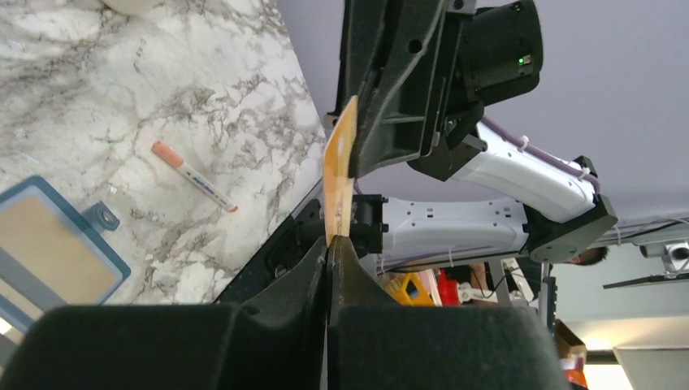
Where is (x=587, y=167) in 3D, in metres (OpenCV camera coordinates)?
(0.288, -0.038, 0.418)

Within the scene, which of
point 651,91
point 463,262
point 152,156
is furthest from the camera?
point 463,262

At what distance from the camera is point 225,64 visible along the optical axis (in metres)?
0.484

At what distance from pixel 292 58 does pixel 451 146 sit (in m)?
0.470

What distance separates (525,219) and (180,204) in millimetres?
425

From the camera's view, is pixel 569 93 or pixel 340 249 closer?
pixel 340 249

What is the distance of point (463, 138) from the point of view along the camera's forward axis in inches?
12.84

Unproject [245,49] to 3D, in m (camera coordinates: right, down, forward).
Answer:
(-0.157, -0.231, 0.539)

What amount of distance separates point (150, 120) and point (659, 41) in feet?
2.520

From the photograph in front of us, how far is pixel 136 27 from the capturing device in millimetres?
359

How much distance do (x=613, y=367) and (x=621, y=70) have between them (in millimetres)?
3108

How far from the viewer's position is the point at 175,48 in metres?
0.404

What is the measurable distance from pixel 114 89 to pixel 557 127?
0.718m

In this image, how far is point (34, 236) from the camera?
0.234 meters

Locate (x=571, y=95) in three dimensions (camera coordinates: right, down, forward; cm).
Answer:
(41.4, -19.3, 64.5)

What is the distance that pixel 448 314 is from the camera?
3.3 cm

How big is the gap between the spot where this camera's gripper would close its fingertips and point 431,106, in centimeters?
11.4

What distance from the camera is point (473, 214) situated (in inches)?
18.96

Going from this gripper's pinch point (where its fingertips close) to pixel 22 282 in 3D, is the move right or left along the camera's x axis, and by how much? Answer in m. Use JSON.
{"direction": "left", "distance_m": 0.204}

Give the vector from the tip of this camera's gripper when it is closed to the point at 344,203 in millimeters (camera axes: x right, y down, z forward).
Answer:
(6, -17, 5)

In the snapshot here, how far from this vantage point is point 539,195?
0.398 meters

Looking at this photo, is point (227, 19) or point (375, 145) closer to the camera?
point (375, 145)

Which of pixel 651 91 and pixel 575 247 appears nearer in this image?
pixel 575 247

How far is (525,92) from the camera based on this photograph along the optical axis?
0.293 metres

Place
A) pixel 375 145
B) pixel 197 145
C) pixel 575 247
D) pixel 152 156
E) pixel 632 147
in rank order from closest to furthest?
pixel 375 145, pixel 152 156, pixel 197 145, pixel 575 247, pixel 632 147

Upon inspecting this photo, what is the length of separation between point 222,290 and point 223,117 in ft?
0.722

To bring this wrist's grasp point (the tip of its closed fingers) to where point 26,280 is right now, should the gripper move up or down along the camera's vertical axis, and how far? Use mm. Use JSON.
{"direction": "down", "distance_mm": 34}
